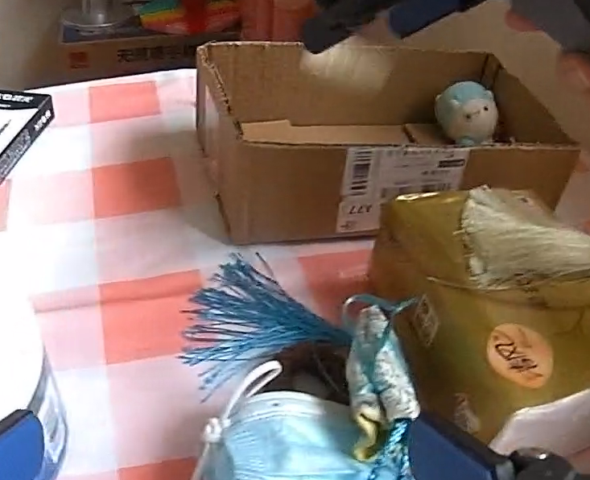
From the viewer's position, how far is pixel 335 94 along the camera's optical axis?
0.433 metres

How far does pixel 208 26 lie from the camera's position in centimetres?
103.4

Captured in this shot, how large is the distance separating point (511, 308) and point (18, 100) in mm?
371

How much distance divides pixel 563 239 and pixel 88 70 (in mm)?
951

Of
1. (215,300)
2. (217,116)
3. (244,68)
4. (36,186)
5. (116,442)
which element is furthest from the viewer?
(244,68)

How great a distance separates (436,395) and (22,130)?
320 millimetres

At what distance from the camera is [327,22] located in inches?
9.24

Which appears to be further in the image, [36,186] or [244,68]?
[244,68]

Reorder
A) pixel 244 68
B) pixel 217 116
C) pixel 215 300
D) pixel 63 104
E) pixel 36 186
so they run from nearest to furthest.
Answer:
pixel 215 300
pixel 217 116
pixel 36 186
pixel 244 68
pixel 63 104

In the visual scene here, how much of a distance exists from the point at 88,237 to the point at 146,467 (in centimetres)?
15.5

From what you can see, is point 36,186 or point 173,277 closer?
point 173,277

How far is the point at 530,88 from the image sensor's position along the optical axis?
56.0 centimetres

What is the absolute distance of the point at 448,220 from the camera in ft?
0.927

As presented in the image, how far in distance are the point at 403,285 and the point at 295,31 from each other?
0.709 metres

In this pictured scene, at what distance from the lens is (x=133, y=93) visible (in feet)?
1.515

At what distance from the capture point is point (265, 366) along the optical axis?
0.265 metres

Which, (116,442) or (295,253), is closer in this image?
(116,442)

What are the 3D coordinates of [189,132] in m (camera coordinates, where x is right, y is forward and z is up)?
(-0.076, 0.428, 0.079)

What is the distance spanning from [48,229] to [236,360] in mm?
149

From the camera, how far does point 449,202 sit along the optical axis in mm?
293

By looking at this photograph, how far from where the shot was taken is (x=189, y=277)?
320 millimetres

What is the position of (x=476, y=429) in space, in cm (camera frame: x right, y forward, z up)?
(7.5, 22.7, -7.5)

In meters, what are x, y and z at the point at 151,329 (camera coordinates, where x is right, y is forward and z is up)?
(-0.071, 0.290, -0.045)
